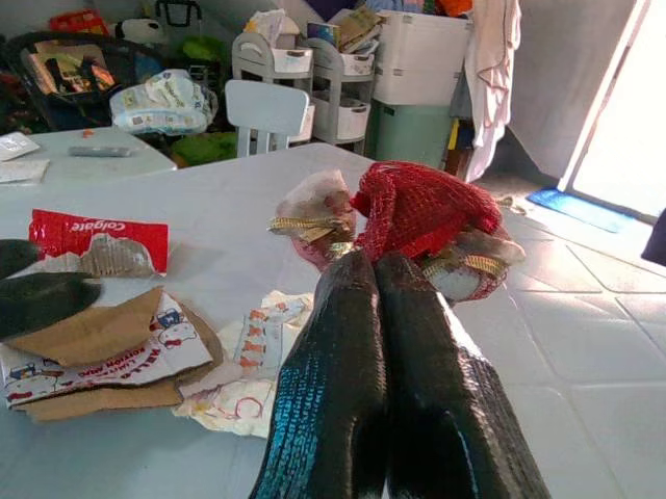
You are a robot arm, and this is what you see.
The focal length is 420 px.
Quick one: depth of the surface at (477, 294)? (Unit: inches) 4.8 in
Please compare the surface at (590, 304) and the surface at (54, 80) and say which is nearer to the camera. The surface at (590, 304)
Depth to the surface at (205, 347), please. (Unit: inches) 11.6 in
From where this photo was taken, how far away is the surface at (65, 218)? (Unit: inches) 14.4 in
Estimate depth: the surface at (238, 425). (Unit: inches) 9.8 in
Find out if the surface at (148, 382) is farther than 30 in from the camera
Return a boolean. False
